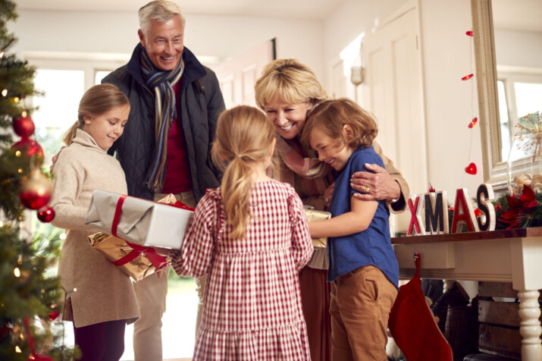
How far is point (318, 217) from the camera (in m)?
1.499
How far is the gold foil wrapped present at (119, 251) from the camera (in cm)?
157.0
